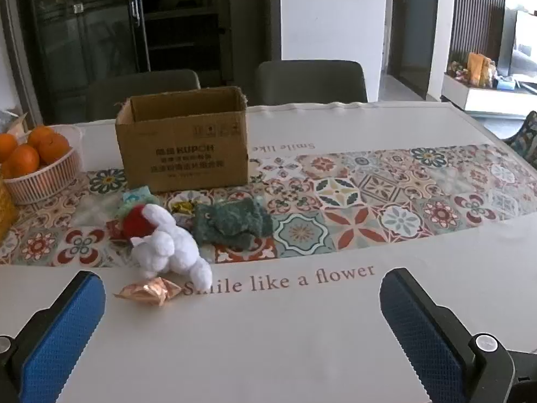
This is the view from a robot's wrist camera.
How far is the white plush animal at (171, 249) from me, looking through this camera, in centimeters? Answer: The depth is 42.9 centimeters.
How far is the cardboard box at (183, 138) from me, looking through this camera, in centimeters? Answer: The depth is 57.1 centimeters.
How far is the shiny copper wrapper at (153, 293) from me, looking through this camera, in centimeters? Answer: The depth is 39.0 centimeters.
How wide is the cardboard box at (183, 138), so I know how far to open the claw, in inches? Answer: Something like 8.9 inches.
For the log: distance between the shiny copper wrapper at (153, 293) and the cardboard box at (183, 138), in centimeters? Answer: ~27.8 centimeters
